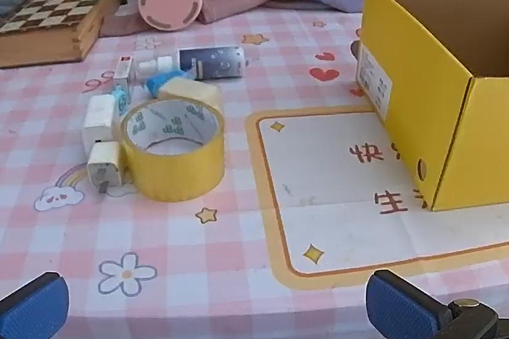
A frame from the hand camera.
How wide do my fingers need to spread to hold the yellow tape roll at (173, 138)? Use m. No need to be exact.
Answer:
My estimate is 0.08 m.
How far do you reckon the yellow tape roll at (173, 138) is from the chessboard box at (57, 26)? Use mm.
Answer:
About 257 mm, straight-line.
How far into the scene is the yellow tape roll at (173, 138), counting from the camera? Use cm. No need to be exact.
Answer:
Maybe 43 cm.
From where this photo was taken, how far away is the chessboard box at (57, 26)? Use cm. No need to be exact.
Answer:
The depth is 55 cm.
